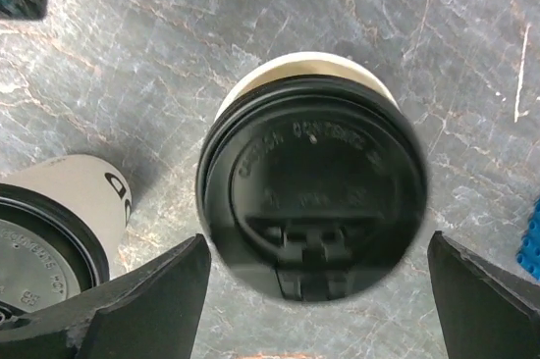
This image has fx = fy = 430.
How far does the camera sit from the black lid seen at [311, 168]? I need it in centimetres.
The black lid seen at [311, 168] sits about 14.4 centimetres away.
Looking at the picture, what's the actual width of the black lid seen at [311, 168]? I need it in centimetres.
I'd say 8.1 centimetres.
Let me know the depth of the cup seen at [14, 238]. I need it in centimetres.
Approximately 17.7 centimetres.
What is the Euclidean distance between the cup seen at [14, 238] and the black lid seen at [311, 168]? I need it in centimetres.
The distance is about 13.3 centimetres.
